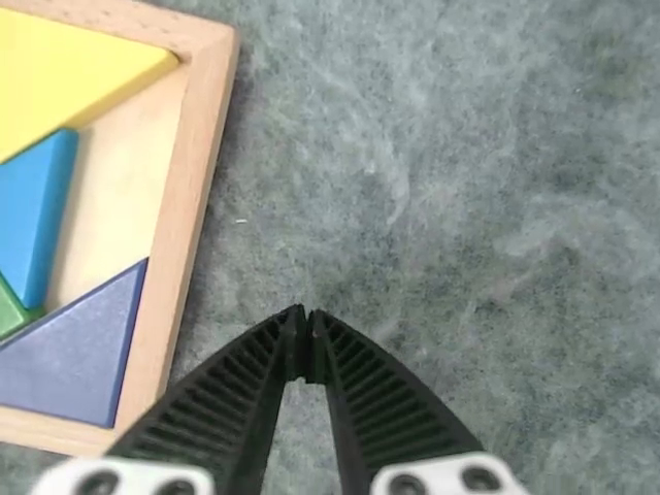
Input: Compute the depth of the surface at <94, 220> in camera coordinates. I need it in metres.
Output: 0.130 meters, roughly.
Input: Is the surface at <590, 44> nearer to the camera than the surface at <253, 360>, or the other way round?
Output: The surface at <253, 360> is nearer.
Input: Give me the range from the camera to the surface at <112, 268>. I need it in metres.
Output: That's 0.132 meters.
